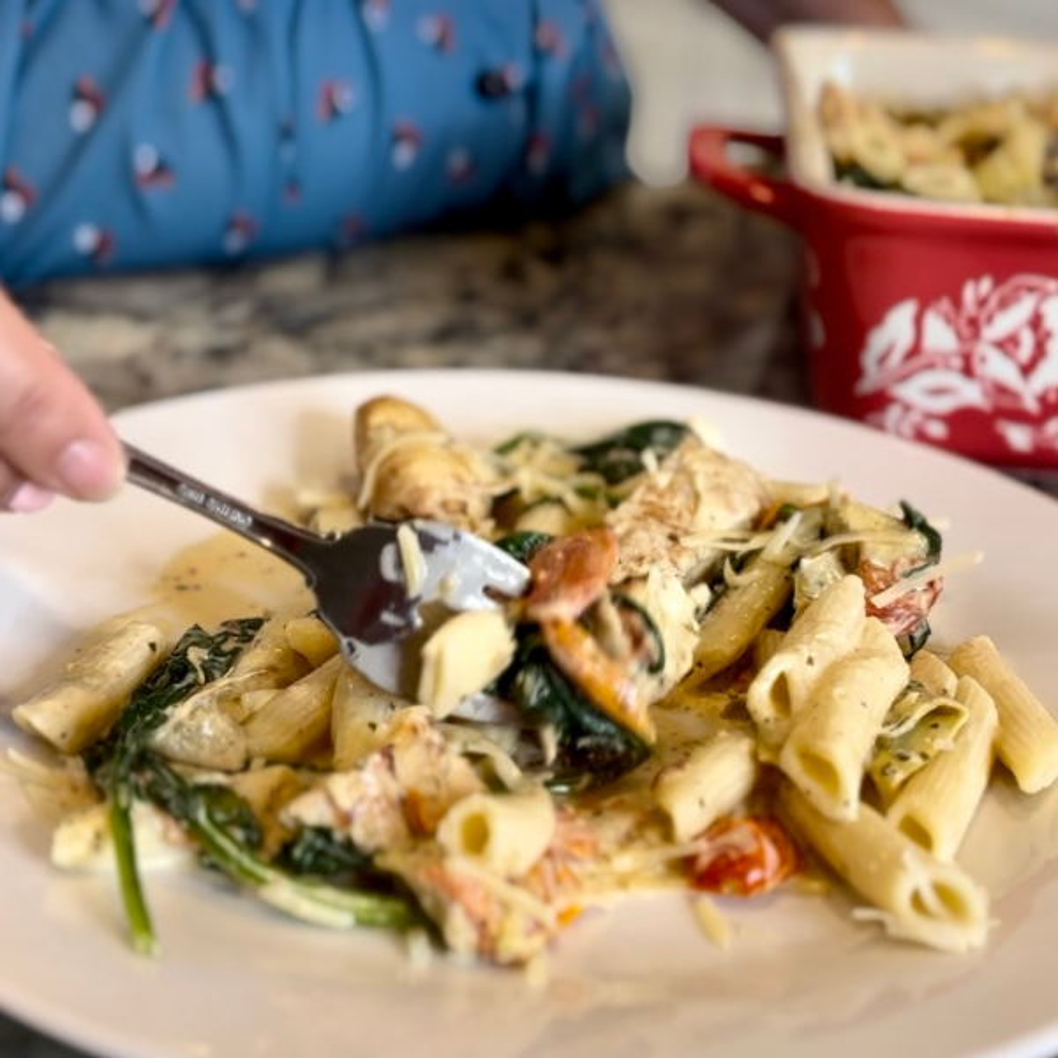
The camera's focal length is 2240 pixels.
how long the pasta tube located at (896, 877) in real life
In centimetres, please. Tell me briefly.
4.4 cm.
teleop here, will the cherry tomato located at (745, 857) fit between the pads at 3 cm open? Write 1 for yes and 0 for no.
1
